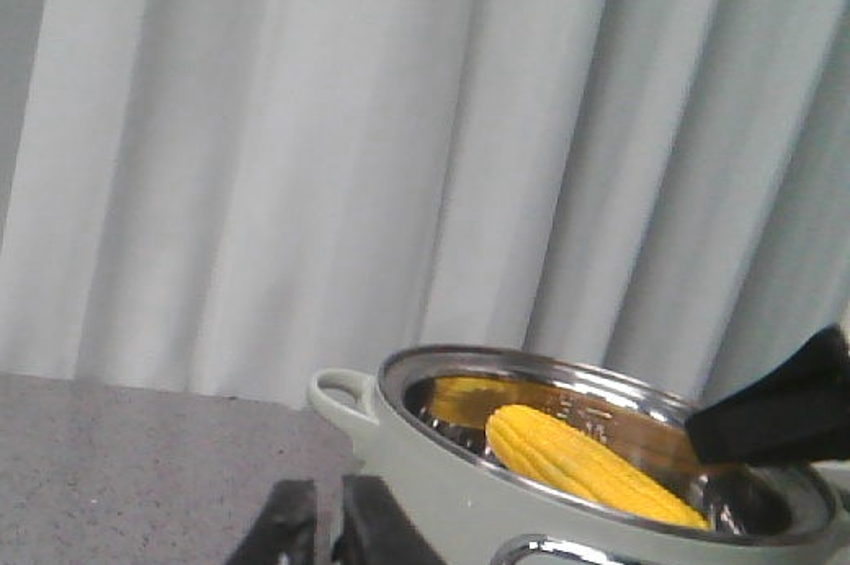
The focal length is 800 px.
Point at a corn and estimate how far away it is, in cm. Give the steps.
Pixel: (543, 449)
Edges: (488, 425), (690, 506)
Span in the image = √((690 − 488)² + (506 − 425)²) = 218 px
Physical span ≈ 12.7 cm
Distance from the camera = focal length × physical span ÷ span in the image = 800 × 12.7 ÷ 218 = 46.6 cm
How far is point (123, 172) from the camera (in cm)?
65.1
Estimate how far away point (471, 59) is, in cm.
68.6
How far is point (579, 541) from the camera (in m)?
0.337
